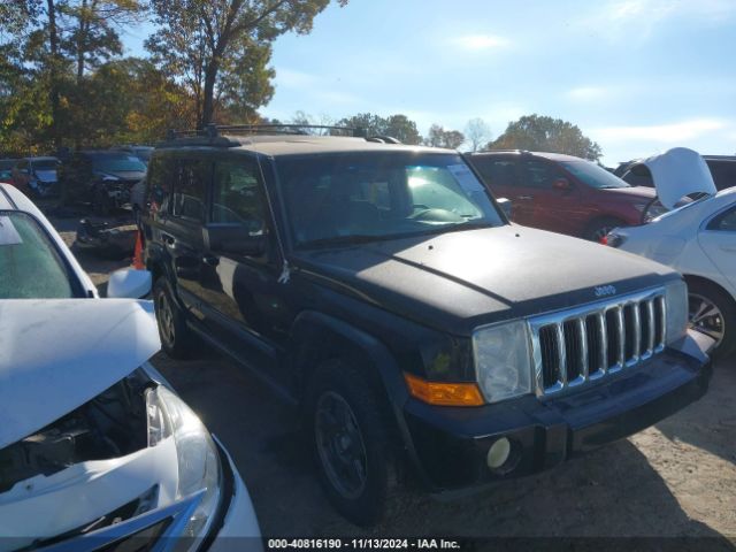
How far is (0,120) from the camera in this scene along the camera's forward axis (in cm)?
1664

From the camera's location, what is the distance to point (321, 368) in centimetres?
301

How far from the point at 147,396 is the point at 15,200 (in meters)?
1.67

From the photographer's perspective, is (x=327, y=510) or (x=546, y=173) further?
(x=546, y=173)

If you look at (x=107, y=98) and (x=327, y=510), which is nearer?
(x=327, y=510)

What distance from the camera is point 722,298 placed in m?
4.66

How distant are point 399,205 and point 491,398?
5.62 feet

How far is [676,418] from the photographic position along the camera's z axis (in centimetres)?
402

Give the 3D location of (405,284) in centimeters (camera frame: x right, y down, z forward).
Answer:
(17, 4, 271)

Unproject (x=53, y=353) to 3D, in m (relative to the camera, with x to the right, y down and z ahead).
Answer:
(-1.13, 0.28, 2.10)

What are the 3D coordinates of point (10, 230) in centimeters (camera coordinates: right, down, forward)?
(-187, -24, 305)

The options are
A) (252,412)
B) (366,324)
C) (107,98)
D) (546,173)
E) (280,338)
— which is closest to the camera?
(366,324)

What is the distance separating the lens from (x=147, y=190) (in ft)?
18.6

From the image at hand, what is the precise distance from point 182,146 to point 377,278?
113 inches

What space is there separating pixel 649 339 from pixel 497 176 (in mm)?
7442

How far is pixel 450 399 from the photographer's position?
95.5 inches

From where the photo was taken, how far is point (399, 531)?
2.89 meters

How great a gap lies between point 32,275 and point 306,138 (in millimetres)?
2321

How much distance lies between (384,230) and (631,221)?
6.24 meters

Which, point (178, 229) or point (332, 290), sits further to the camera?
point (178, 229)

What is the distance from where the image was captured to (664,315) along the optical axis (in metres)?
3.11

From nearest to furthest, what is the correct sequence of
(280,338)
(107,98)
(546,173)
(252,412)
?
(280,338) < (252,412) < (546,173) < (107,98)

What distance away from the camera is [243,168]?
12.6 ft
